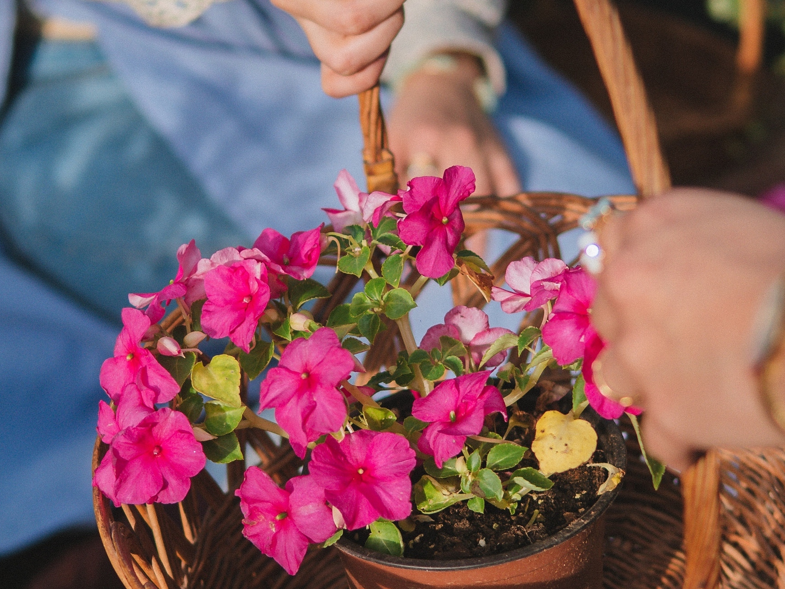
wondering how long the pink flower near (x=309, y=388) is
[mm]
about 48 millimetres
